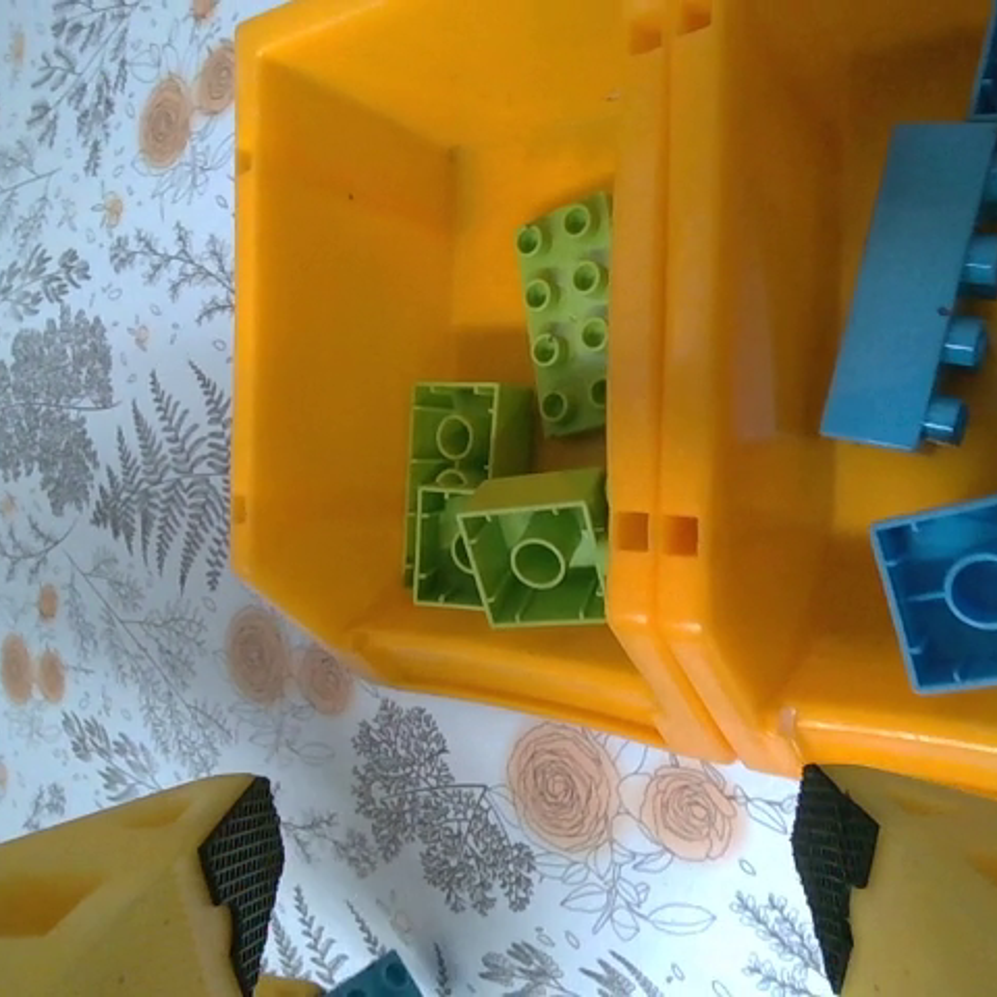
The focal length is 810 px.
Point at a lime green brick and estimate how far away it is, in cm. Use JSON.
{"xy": [566, 244], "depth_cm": 23.0}
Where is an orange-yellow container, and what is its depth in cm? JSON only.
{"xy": [412, 125], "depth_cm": 24.2}
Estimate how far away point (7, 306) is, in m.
0.449
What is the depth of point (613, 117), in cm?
23.0
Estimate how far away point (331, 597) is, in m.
0.230
